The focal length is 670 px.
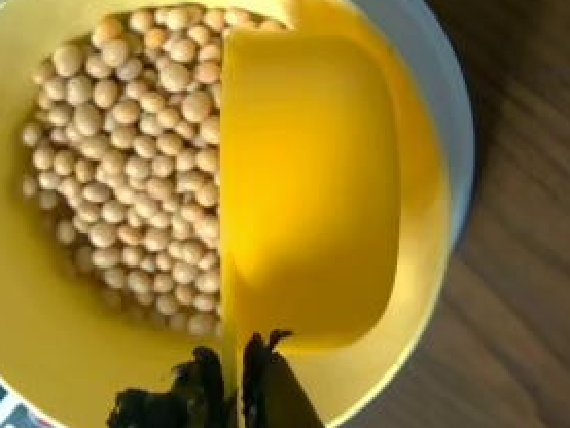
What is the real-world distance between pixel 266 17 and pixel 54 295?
0.093 metres

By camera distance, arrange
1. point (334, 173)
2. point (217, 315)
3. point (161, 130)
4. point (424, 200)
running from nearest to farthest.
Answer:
point (334, 173), point (424, 200), point (161, 130), point (217, 315)

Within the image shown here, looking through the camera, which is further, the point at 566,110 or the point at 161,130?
the point at 566,110

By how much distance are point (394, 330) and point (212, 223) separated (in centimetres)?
5.7

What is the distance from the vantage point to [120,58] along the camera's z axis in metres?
0.166

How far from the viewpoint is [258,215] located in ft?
0.361

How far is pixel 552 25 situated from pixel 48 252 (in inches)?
6.57

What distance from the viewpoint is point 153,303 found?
192 millimetres

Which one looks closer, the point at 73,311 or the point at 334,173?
the point at 334,173

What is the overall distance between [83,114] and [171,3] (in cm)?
3.7

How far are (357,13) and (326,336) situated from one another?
6.3cm

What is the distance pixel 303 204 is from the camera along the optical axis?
11.2 cm

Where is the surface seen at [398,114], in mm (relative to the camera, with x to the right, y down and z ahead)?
(22, -20, 134)

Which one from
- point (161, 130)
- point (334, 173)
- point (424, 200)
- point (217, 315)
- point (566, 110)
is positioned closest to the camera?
point (334, 173)

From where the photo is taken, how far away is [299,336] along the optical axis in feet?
0.380

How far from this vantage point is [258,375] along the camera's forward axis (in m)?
0.084

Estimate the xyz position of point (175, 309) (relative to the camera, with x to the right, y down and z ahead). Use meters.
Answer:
(-0.032, 0.027, 0.191)

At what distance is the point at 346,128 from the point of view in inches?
4.54

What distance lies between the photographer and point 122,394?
83 mm

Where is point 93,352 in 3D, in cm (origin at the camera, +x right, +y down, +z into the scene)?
(-5.1, 3.7, 17.7)

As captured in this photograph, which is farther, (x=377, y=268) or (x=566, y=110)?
(x=566, y=110)

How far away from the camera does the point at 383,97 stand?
0.396 ft
